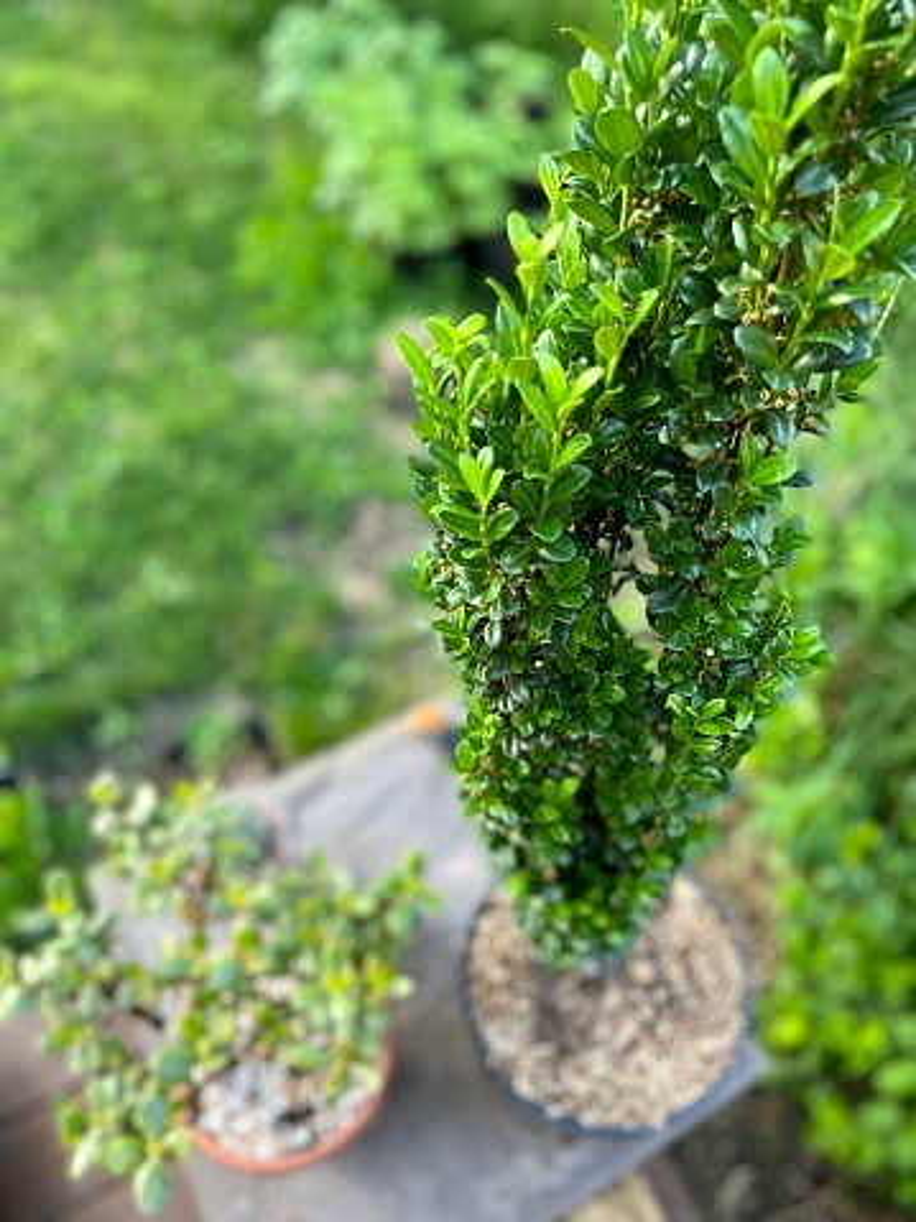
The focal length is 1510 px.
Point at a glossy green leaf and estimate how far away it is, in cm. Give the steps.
Pixel: (771, 85)
Edge pixels: (766, 47), (774, 118)
Span in the image = sqrt((774 - 766)^2 + (118 - 47)^2) = 71 px
True span ≈ 2.0 cm
Depth = focal length * true span / span in the image = 1510 * 2.0 / 71 = 42.5 cm
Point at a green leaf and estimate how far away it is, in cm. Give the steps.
Pixel: (743, 144)
Edge pixels: (725, 108), (761, 184)
Span in the image = sqrt((761 - 725)^2 + (184 - 108)^2) = 84 px
True span ≈ 2.3 cm
Depth = focal length * true span / span in the image = 1510 * 2.3 / 84 = 41.3 cm
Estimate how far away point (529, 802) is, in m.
0.550
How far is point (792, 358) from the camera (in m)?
0.443
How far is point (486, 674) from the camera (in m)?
0.499
